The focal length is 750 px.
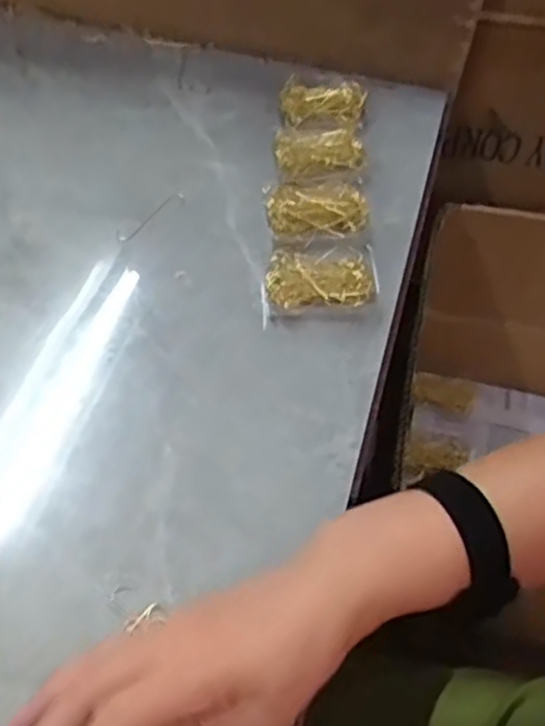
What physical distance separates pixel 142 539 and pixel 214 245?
0.765 feet

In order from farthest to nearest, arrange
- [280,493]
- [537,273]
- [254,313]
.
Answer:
[537,273] → [254,313] → [280,493]

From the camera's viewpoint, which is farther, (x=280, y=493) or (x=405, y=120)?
(x=405, y=120)

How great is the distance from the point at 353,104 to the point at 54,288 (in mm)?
302

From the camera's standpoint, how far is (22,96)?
657 mm

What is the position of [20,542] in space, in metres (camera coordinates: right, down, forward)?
(-0.137, 0.098, 0.405)

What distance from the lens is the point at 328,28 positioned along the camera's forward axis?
2.314 ft

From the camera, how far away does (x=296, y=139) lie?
60.8 cm

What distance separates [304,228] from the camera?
21.48 inches

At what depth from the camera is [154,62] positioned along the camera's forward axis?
69.8cm

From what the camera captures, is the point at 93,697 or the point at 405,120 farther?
the point at 405,120

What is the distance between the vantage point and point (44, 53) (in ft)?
2.288

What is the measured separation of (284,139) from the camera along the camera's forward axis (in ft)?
2.001

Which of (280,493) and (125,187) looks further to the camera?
(125,187)

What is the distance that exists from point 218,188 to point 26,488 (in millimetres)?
292

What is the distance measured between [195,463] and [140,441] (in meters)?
0.036

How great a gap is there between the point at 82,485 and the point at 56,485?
1.4cm

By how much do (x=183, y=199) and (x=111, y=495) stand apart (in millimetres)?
259

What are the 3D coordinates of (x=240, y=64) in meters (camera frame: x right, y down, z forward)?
(-0.030, -0.281, 0.697)

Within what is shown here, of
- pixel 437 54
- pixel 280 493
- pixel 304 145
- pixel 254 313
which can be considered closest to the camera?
pixel 280 493

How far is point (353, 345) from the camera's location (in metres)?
0.498

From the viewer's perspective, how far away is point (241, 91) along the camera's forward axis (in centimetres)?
65.8

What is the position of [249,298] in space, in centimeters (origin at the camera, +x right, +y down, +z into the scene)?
(-1.6, -4.5, 51.5)
